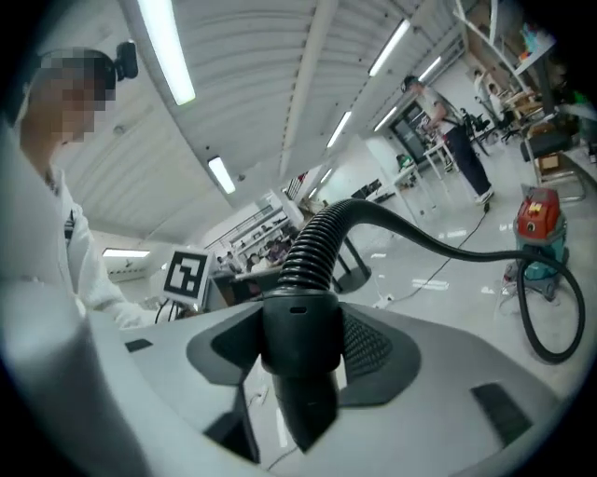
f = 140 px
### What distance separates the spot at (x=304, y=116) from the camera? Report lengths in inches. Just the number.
102.5

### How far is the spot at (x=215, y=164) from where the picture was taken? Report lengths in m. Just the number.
1.928

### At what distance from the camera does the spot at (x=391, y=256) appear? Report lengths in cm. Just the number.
163.8

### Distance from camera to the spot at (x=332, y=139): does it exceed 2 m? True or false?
true

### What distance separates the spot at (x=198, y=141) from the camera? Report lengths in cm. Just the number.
166.2

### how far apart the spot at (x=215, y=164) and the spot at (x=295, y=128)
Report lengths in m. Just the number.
1.790

